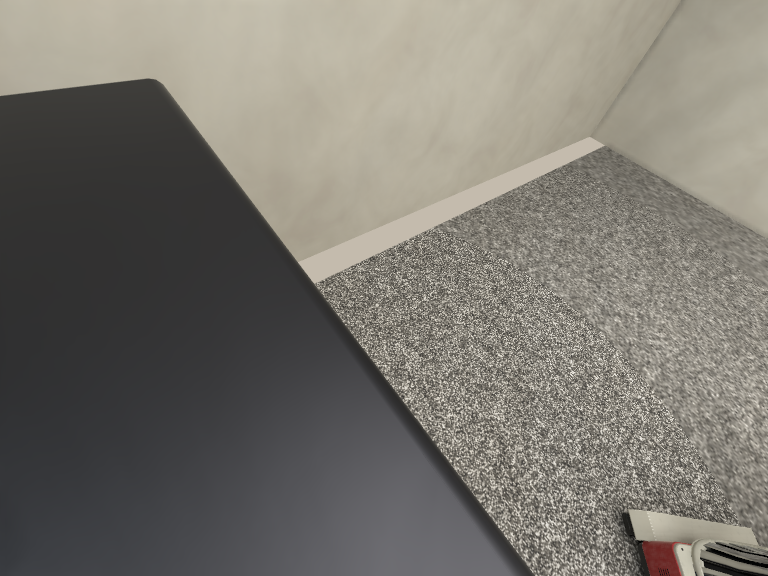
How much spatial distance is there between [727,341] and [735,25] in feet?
8.38

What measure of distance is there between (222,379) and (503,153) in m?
2.94

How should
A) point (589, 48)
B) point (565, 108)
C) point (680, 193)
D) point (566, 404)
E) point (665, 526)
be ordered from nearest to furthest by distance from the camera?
point (665, 526), point (566, 404), point (589, 48), point (565, 108), point (680, 193)

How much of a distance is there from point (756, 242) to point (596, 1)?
257.7cm

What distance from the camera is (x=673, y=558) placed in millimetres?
1176

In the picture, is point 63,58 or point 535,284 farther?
point 535,284

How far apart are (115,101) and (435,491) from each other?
661 millimetres

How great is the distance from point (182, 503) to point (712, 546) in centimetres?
181.8

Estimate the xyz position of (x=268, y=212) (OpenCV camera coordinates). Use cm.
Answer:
(-57.8, -37.8, 160.8)

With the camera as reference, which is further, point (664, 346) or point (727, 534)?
point (664, 346)

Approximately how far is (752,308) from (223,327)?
3.52 meters

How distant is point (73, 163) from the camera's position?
0.39 meters

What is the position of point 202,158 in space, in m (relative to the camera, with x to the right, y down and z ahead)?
(-0.243, -0.173, 0.430)

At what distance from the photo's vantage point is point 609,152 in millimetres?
3527

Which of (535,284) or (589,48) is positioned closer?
(535,284)

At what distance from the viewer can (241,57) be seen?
42.53 inches

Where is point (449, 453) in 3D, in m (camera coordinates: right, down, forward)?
(0.303, 0.766, 1.486)

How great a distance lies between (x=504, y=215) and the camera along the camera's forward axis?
260.3cm

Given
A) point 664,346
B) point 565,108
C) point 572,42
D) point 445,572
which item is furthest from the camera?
point 565,108

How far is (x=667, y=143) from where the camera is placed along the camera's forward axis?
125.72 inches

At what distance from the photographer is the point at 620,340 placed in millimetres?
2012

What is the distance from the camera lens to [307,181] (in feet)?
5.32

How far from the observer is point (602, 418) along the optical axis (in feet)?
5.55
